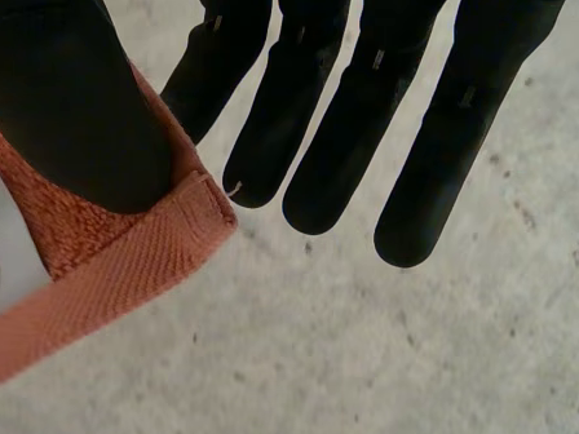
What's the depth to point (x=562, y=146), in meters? 0.554 m
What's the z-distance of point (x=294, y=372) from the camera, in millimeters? 467 mm
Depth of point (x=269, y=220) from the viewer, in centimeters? 49.9 cm
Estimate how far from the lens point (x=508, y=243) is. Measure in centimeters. 52.3 cm
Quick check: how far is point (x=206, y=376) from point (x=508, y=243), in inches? 12.7 in
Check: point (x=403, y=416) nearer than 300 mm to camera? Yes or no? No
